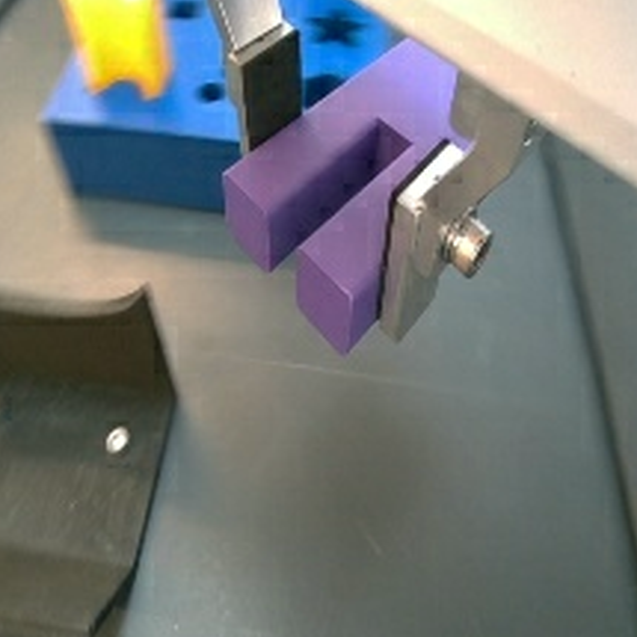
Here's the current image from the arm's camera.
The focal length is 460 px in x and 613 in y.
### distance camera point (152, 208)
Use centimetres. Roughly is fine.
~34 cm.

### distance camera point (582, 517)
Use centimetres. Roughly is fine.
~25 cm.

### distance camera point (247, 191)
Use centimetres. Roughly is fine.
~14 cm.

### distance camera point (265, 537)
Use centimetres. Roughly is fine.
~23 cm.

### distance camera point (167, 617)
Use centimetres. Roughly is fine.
~21 cm.

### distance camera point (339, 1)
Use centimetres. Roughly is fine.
~38 cm.

